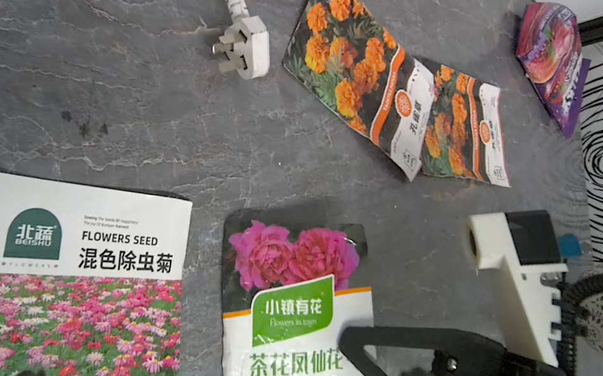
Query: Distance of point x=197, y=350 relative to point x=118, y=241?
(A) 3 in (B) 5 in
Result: (A) 3 in
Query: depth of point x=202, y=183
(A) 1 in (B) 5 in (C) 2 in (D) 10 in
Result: (D) 10 in
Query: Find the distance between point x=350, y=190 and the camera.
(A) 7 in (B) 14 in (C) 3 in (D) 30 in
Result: (B) 14 in
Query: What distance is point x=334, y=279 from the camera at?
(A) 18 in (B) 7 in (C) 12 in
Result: (C) 12 in
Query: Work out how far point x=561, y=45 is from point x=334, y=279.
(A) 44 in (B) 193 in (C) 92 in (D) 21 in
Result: (D) 21 in
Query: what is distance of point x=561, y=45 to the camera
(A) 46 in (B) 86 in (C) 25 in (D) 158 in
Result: (C) 25 in
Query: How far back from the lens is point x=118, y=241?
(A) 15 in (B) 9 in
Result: (B) 9 in
